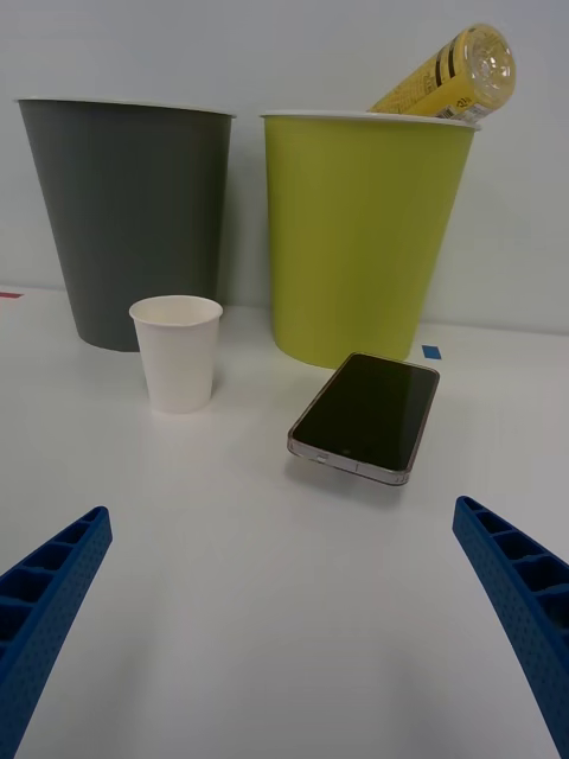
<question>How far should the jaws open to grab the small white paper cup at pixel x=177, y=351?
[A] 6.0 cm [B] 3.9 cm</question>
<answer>A</answer>
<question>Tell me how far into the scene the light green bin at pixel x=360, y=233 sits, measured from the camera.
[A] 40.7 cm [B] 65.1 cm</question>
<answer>A</answer>
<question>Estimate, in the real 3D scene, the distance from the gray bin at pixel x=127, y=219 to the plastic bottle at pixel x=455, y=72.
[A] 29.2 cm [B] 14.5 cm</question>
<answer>A</answer>
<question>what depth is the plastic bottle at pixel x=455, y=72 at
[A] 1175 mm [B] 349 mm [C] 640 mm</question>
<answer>B</answer>
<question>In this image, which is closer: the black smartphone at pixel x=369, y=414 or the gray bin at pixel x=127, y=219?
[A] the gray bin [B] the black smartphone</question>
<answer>B</answer>
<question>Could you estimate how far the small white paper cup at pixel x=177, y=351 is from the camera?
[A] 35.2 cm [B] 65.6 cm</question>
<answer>A</answer>
